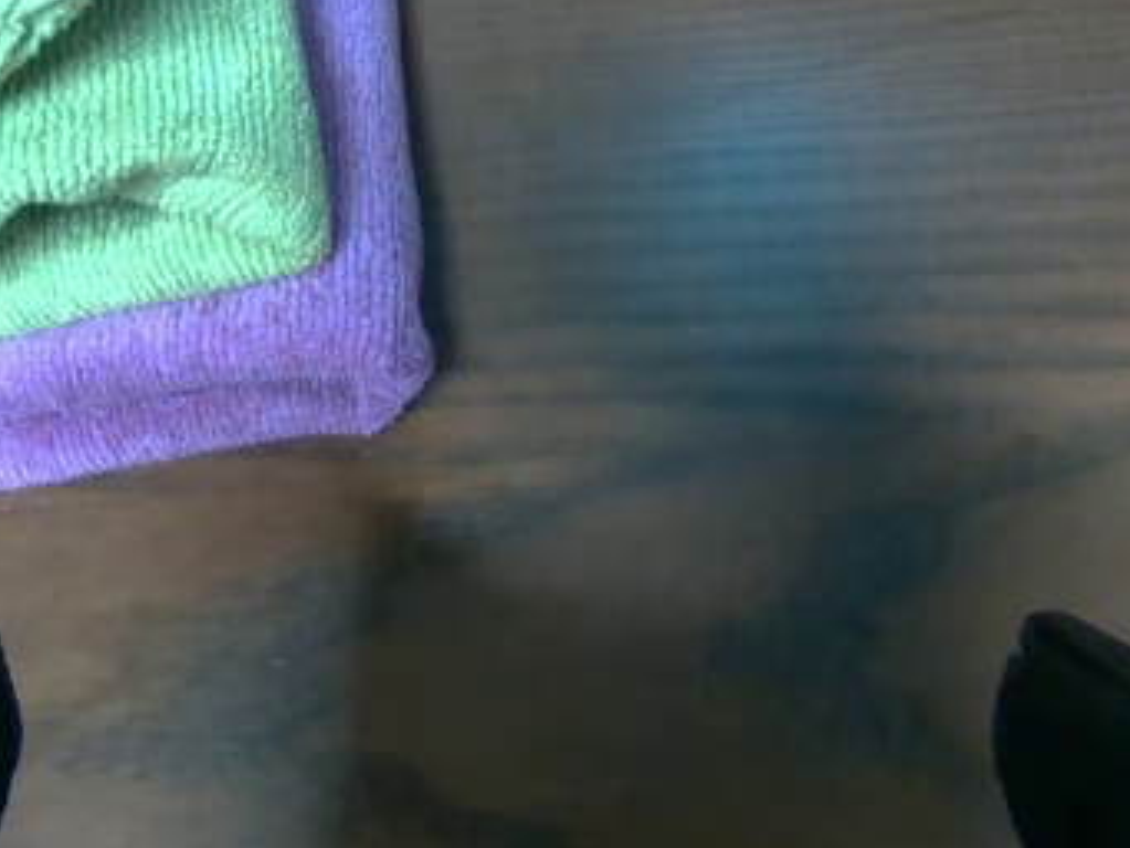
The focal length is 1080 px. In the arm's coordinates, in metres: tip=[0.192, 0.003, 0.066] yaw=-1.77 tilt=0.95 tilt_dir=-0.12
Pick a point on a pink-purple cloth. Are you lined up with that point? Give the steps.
Pink-purple cloth: pixel (273, 359)
Spot straight below the gripper: (533, 749)
Gap right in the picture ≈ -0.039 m
Gap up in the picture ≈ 0.054 m
Picture right, in the arm's axes = (cos(yaw), sin(yaw)) = (cos(-1.77), sin(-1.77)) = (-0.198, -0.980)
Picture up, in the arm's axes = (-sin(yaw), cos(yaw)) = (0.980, -0.198)
Move = gap right × picture right + gap up × picture up = -0.039 × (-0.198, -0.980) + 0.054 × (0.980, -0.198) = (0.061, 0.028) m
Goal = tip + move = (0.192, 0.003) + (0.061, 0.028) = (0.253, 0.031) m
Distance to move = √(0.061² + 0.028²) = 0.067 m
Lined up (within 0.02 m)? 0.067 ≥ 0.02, so no
